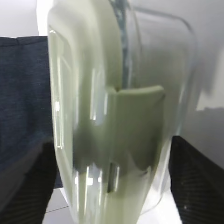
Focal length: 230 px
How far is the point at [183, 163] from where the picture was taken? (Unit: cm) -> About 10.1 centimeters.
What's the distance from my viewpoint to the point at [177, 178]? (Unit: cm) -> The depth is 10.9 centimeters.
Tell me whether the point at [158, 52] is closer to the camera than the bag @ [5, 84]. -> Yes
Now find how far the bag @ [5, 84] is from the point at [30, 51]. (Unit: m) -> The distance is about 0.059 meters.
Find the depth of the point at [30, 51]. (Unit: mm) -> Looks like 334 millimeters.
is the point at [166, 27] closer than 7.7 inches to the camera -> Yes
